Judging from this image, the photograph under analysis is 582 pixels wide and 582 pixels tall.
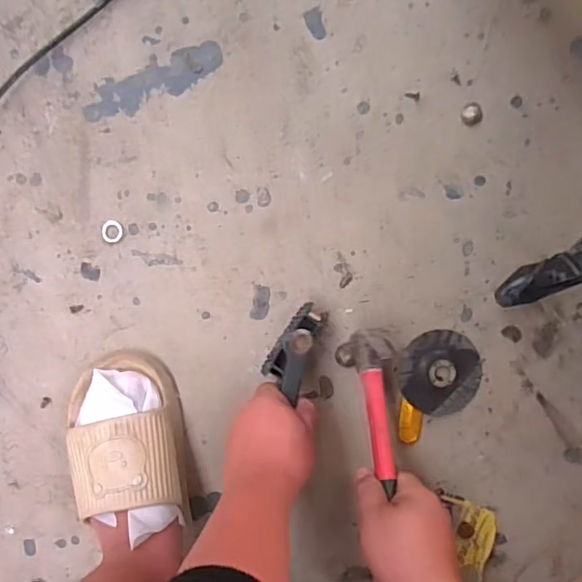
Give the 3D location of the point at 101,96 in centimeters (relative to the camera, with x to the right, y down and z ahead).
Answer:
(-19.6, -19.2, 56.9)

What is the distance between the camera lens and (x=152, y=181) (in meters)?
0.574

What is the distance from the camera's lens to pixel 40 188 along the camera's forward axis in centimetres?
56.7

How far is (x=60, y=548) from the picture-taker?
0.565m

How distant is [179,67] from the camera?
577mm

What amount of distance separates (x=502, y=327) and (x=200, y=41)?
16.59 inches

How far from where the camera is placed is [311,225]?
58.5 centimetres

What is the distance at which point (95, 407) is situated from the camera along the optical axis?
531 millimetres

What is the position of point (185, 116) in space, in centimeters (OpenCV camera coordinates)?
(-11.1, -17.1, 57.5)

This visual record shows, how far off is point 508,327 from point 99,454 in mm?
439

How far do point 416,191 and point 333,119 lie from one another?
109mm

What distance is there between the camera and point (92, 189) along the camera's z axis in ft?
1.864

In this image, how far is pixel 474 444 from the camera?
1.979ft

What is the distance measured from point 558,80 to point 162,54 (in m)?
0.390

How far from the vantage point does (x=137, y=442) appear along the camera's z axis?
0.509 metres

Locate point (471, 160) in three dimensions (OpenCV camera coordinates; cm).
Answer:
(17.5, -12.4, 60.0)

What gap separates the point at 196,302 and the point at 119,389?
0.122m

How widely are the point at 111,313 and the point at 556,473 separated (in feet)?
1.678
